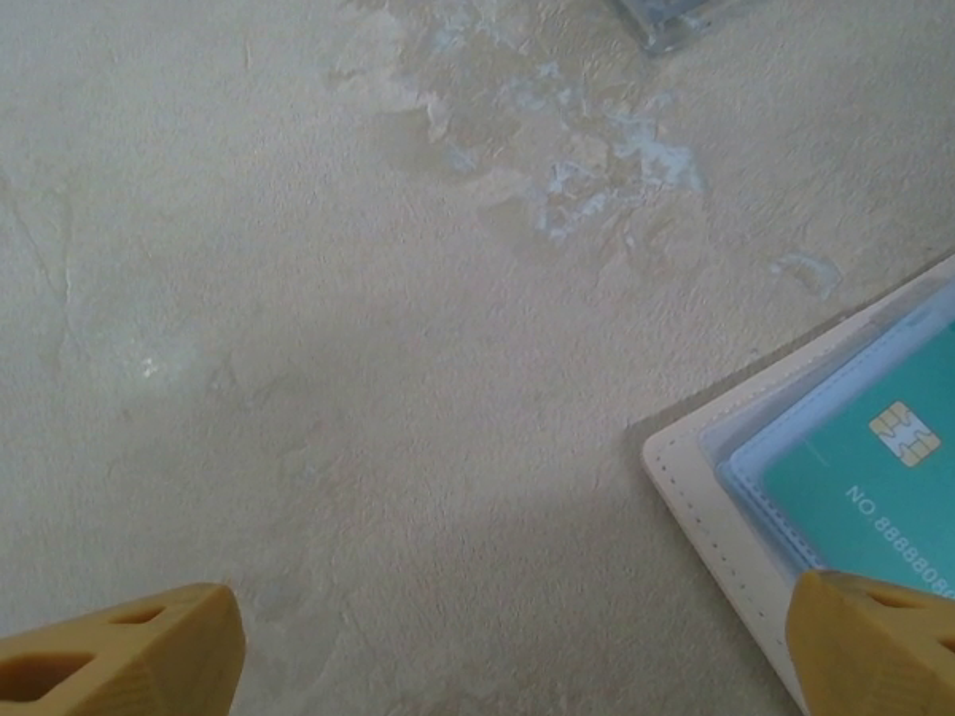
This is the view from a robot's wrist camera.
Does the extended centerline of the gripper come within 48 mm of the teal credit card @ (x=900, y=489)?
nope
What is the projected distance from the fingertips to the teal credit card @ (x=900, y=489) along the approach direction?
approx. 26 mm
